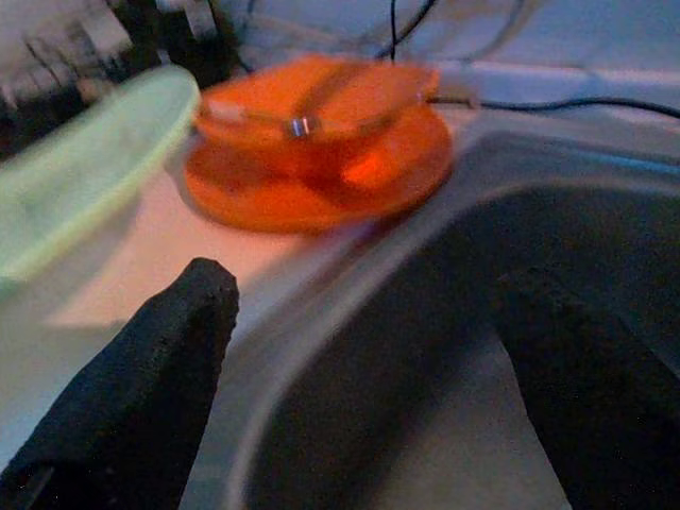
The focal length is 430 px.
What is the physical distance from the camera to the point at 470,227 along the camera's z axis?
29.9cm

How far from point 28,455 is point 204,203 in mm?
277

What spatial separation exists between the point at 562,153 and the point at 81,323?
0.361 meters

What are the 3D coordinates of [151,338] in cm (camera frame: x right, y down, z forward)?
(-3.0, 1.4, 6.8)

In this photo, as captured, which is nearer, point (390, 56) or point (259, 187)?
point (259, 187)

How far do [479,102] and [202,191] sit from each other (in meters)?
0.281

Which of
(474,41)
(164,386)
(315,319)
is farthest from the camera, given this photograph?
(474,41)

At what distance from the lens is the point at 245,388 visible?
0.196m

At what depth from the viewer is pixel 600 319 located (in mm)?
74

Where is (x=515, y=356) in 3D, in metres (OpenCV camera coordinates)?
(0.039, 0.023, 0.092)

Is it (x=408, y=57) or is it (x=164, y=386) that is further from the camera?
(x=408, y=57)

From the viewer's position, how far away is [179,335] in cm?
7.0

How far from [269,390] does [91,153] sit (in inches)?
7.23

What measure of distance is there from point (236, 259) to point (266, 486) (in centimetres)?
14.3

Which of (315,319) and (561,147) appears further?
(561,147)

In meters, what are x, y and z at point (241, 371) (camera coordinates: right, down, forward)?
(-0.047, 0.058, 0.204)

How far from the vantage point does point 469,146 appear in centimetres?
35.7

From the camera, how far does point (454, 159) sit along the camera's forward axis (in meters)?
0.342

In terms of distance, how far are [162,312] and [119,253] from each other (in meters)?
0.251

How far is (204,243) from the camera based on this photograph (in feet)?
0.959

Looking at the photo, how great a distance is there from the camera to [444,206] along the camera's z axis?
297 mm

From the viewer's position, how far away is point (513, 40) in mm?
381

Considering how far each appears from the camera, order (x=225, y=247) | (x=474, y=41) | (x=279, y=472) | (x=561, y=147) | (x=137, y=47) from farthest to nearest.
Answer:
(x=137, y=47), (x=474, y=41), (x=561, y=147), (x=225, y=247), (x=279, y=472)
